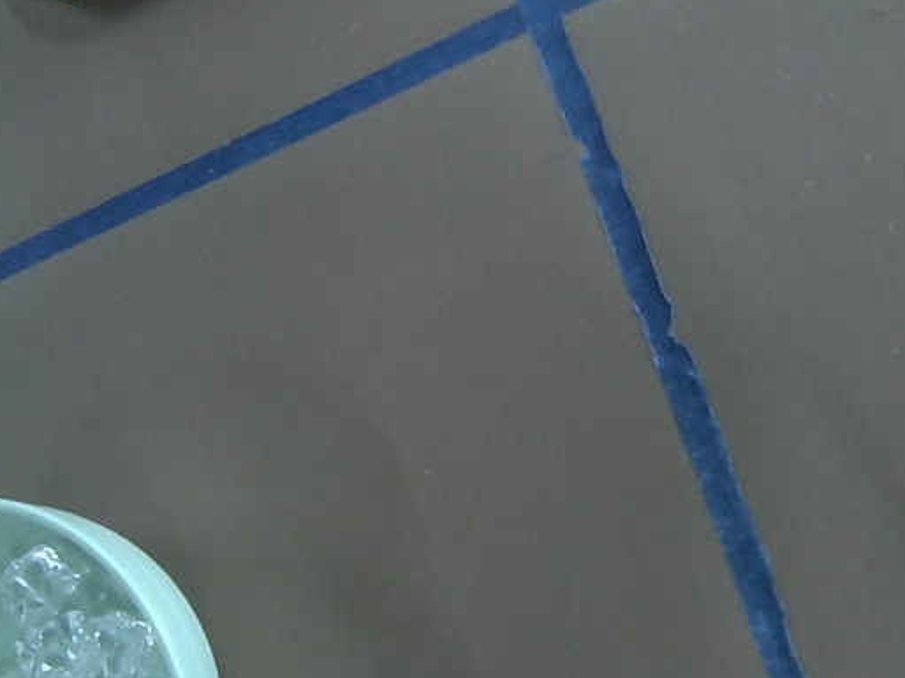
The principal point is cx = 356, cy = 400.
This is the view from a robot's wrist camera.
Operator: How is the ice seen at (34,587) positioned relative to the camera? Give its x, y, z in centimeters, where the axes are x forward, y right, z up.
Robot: 27.1, -10.7, -6.2
